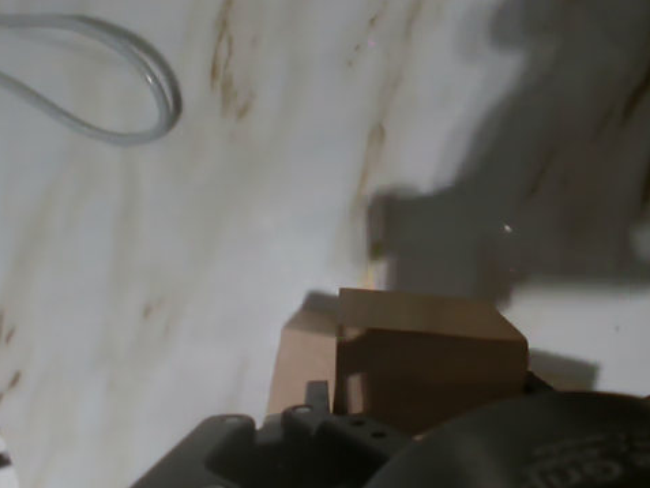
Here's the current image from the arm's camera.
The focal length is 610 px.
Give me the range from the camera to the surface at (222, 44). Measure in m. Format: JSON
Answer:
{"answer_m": 0.387}
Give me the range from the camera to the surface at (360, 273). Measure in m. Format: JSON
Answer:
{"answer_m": 0.385}
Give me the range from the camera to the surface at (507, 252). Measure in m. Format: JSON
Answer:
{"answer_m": 0.373}
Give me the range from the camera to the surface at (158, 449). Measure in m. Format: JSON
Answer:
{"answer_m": 0.409}
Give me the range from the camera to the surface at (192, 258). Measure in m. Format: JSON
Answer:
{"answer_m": 0.398}
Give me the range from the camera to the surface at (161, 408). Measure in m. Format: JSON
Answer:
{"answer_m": 0.407}
